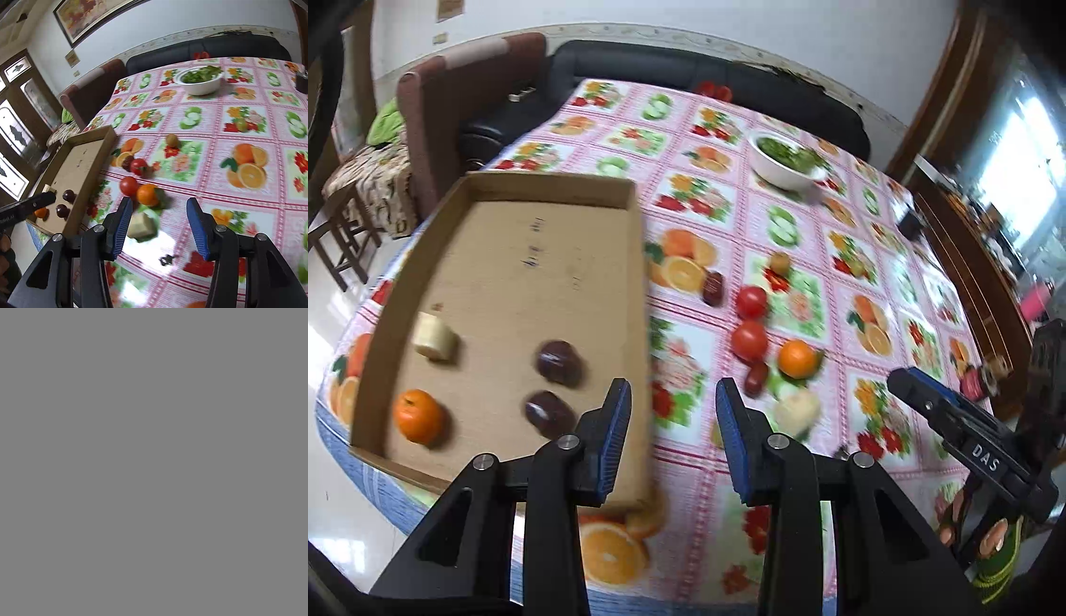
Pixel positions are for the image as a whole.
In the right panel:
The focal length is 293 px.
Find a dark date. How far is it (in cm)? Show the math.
Position in the image: (714, 290)
Edges: (711, 307), (717, 271)
Size in pixels = sqrt((717 - 711)^2 + (307 - 271)^2) = 36 px
Real size: about 3.2 cm
Distance from the camera = focal length * real size / size in pixels = 293 * 3.2 / 36 = 26.0 cm
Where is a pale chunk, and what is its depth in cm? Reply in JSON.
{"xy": [798, 411], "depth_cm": 19.1}
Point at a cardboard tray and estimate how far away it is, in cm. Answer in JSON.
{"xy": [536, 189], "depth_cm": 27.8}
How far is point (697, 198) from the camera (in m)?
0.356
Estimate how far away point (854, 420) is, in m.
0.220
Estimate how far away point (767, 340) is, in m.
0.226
